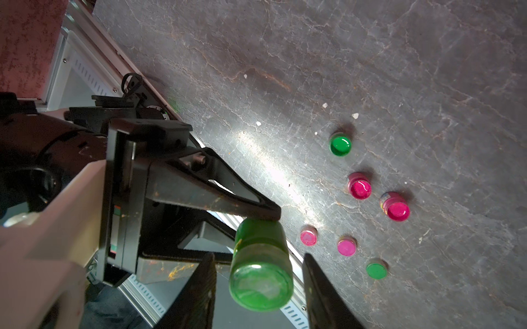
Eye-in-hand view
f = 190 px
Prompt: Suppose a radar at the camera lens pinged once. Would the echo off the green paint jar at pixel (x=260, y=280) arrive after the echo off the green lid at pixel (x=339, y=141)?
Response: no

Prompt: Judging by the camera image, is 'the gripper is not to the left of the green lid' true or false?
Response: false

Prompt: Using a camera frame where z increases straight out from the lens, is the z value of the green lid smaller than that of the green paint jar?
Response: no

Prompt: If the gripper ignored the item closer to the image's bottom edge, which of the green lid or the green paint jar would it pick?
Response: the green lid

